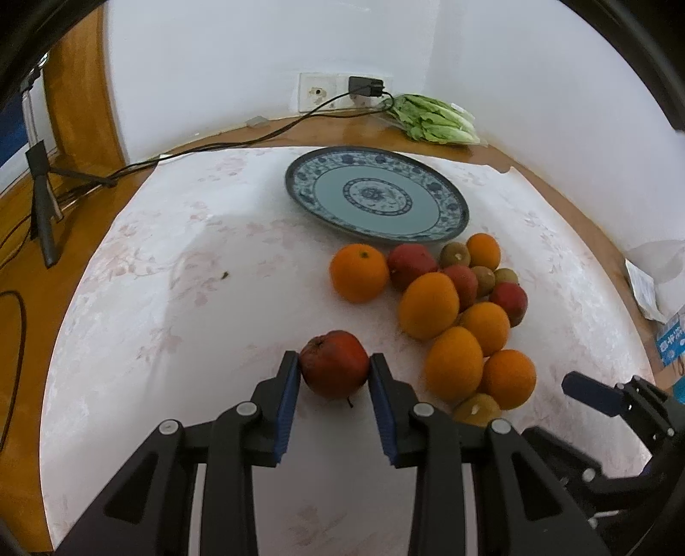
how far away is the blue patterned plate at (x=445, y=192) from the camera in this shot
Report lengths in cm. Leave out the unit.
24.7
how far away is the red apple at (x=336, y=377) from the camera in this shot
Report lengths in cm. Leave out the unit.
10.4
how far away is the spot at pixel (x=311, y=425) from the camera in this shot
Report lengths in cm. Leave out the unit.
11.7
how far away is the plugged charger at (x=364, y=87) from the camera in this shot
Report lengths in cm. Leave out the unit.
38.1
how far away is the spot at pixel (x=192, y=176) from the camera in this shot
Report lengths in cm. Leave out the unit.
25.2
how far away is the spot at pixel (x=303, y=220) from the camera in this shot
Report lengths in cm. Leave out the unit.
20.9
